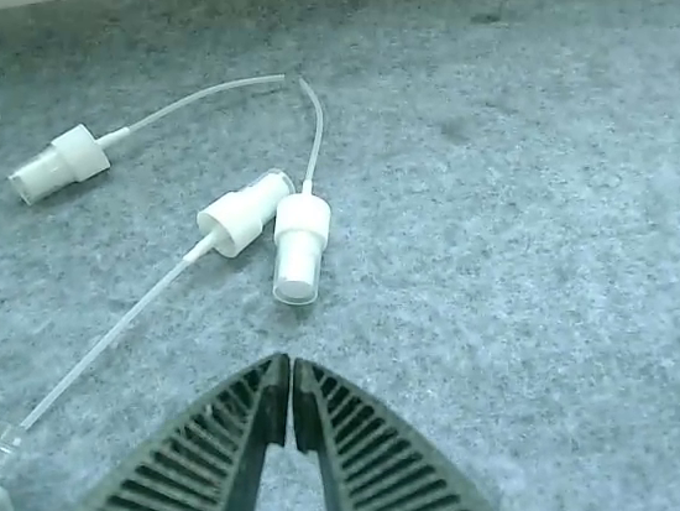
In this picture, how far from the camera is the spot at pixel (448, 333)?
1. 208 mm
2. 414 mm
1
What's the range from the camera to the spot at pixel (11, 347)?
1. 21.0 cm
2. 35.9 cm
1
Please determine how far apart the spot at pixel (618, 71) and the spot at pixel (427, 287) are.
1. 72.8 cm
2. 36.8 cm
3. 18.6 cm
3
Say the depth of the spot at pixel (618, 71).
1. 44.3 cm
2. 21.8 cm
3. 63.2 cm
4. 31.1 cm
4
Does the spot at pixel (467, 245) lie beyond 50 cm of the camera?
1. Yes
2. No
2
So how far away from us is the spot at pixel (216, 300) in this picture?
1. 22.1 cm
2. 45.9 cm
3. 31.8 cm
1
